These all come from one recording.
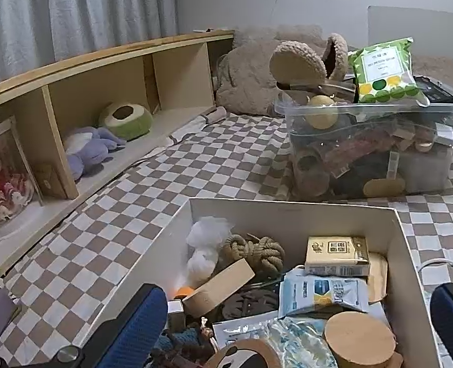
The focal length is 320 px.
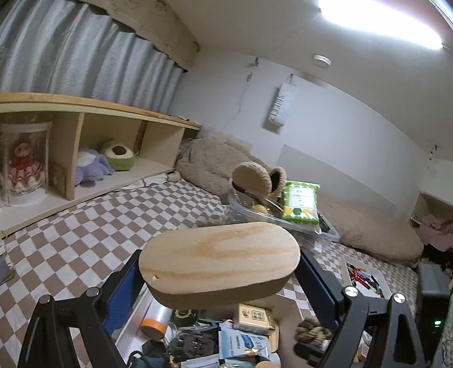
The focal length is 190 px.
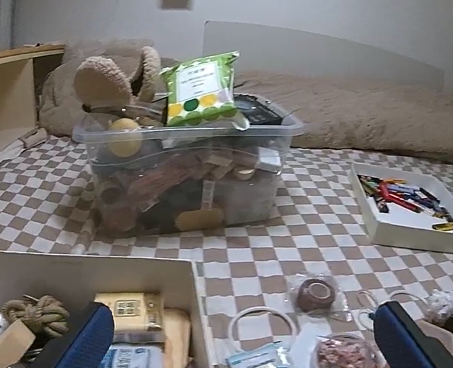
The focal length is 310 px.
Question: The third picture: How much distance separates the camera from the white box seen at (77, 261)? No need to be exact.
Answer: 28 centimetres

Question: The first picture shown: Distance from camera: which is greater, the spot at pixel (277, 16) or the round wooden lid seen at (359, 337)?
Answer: The spot at pixel (277, 16)

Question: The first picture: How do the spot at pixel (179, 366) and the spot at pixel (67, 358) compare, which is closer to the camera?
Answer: The spot at pixel (67, 358)

